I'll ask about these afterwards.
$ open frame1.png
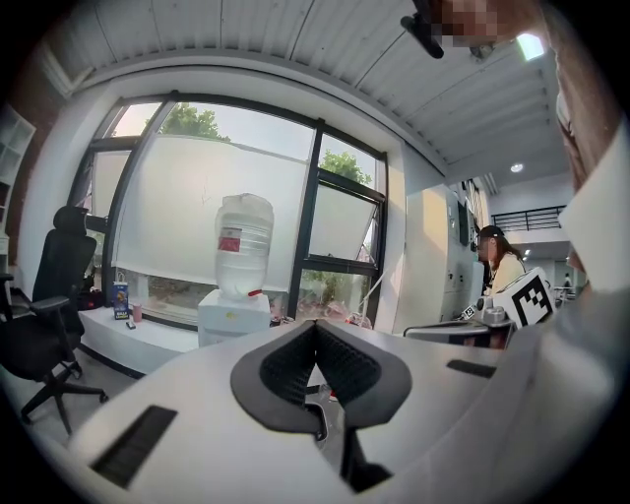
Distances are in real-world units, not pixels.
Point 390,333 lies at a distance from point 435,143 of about 255 cm.
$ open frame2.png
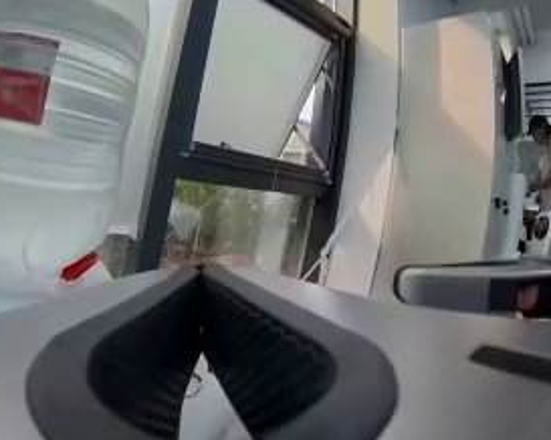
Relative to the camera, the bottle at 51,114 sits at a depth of 25 cm.
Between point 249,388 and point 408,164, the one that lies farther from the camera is point 408,164.
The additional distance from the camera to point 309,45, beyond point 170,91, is 53 cm.
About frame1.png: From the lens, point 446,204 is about 93 cm away.
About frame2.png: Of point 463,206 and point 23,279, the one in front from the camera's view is point 23,279.
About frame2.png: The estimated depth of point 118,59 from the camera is 30 cm.
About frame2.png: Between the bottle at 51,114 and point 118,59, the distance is 11 cm.
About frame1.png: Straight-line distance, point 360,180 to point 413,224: 77 cm.
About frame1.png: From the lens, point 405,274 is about 124 cm away.
